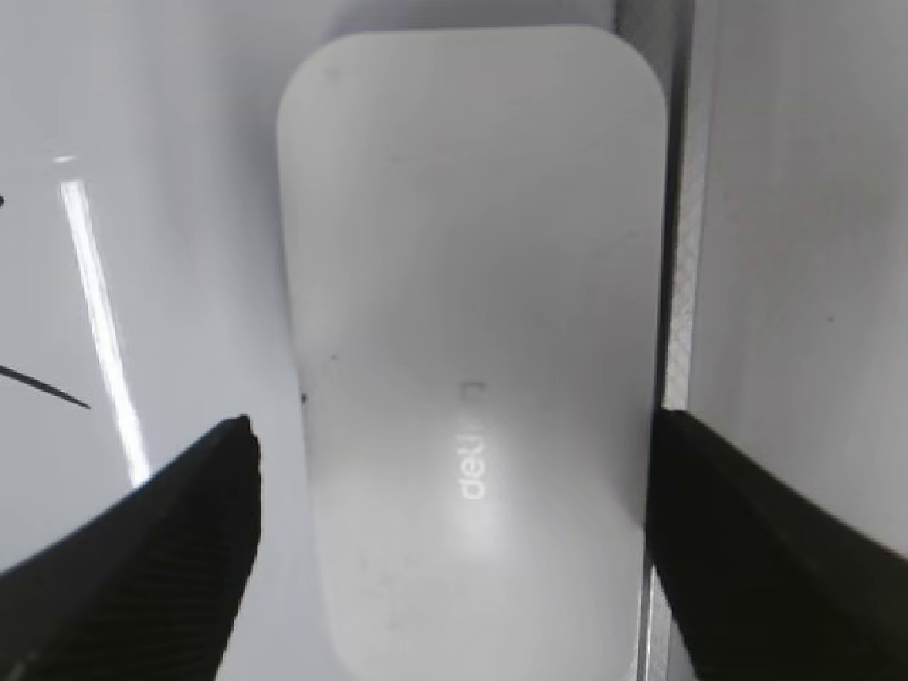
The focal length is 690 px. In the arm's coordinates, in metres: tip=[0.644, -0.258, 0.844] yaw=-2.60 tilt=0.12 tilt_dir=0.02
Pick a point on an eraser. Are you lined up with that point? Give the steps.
Eraser: at (475, 356)
Where the gripper would land: (463, 380)
Gap right in the picture ≈ 0.005 m
Gap up in the picture ≈ 0.019 m
Picture right, in the arm's axes = (cos(yaw), sin(yaw)) = (cos(-2.60), sin(-2.60)) = (-0.857, -0.516)
Picture up, in the arm's axes = (-sin(yaw), cos(yaw)) = (0.516, -0.857)
Move = gap right × picture right + gap up × picture up = 0.005 × (-0.857, -0.516) + 0.019 × (0.516, -0.857) = (0.006, -0.019) m
New position = tip + move = (0.644, -0.258) + (0.006, -0.019) = (0.650, -0.277) m
Length of the move = √(0.006² + (-0.019)²) = 0.01992 m
Lined up (within 0.02 m)? 0.01992 < 0.02, so yes
